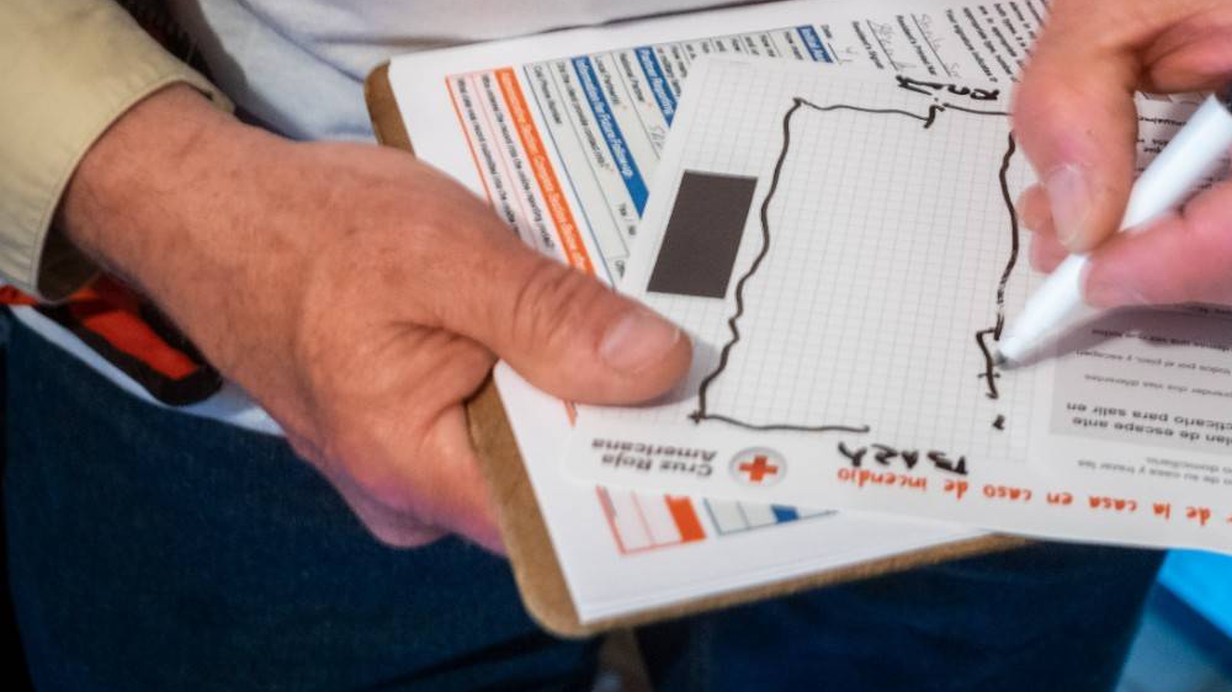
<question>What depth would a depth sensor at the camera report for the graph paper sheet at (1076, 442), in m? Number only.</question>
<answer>0.423</answer>
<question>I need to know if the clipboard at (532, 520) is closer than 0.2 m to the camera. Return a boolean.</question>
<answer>False</answer>
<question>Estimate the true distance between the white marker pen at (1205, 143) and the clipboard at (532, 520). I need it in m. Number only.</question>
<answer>0.186</answer>
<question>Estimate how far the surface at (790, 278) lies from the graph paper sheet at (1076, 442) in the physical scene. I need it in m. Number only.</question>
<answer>0.088</answer>
